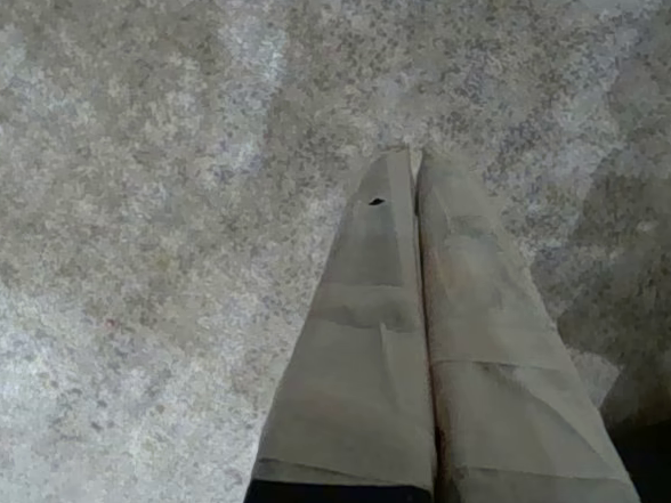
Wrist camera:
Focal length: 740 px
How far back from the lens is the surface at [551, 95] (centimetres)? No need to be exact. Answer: approximately 45 centimetres
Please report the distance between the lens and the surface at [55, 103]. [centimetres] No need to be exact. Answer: approximately 47 centimetres
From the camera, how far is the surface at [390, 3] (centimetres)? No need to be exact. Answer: approximately 44 centimetres
